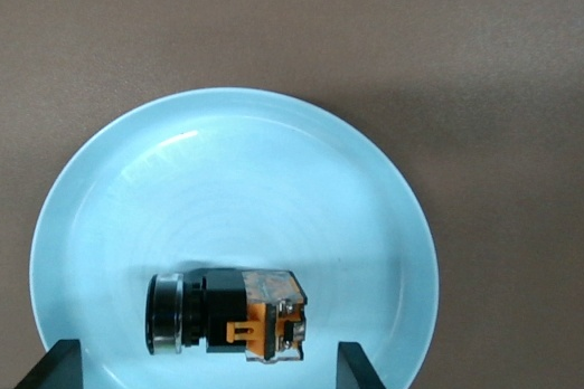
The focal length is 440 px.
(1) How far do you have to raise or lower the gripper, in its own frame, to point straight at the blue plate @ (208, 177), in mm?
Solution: up 70mm
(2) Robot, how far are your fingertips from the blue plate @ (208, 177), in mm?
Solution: 82mm
